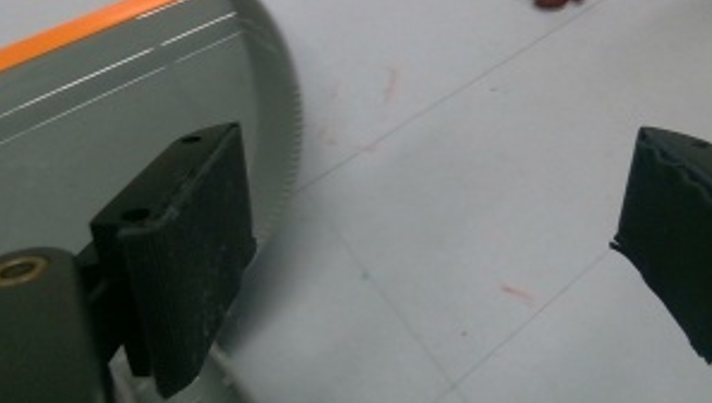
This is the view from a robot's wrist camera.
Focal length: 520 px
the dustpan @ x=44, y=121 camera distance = 21 cm
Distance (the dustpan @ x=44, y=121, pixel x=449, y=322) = 17 cm
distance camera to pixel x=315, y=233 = 20 cm
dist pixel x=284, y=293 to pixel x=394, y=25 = 13 cm
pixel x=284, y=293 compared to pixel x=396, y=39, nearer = pixel x=284, y=293
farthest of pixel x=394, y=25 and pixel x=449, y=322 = pixel x=394, y=25
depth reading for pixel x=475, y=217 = 20 cm
